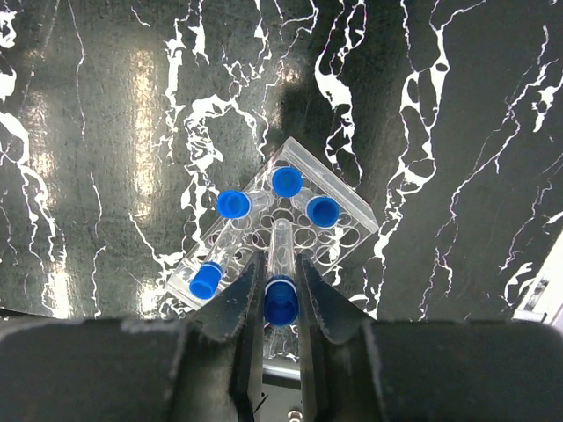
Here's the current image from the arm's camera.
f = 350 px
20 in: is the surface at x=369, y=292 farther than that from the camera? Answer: no
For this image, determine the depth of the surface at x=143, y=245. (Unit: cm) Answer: about 27.0 cm
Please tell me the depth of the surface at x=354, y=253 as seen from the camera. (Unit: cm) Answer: about 25.9 cm
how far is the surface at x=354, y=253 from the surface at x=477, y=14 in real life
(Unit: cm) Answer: about 16.7 cm
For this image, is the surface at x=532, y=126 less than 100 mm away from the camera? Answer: no
